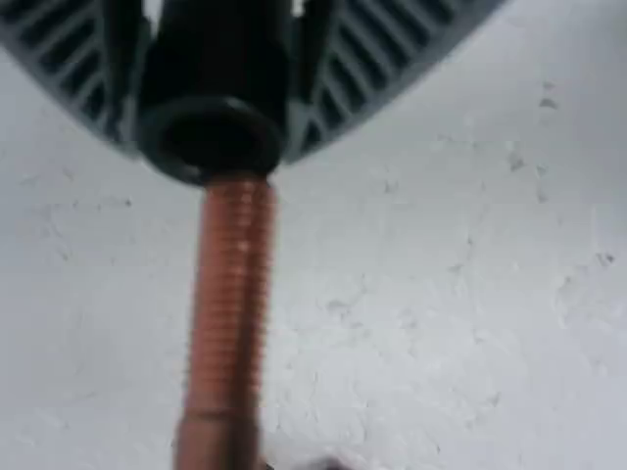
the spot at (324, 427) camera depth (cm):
20
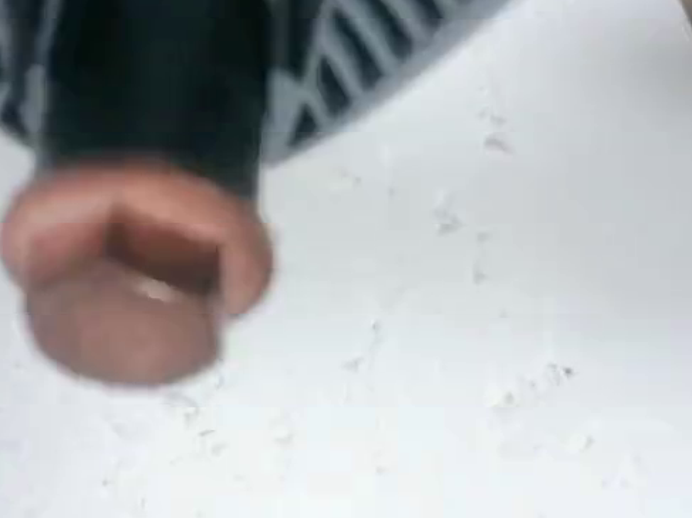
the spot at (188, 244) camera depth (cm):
9
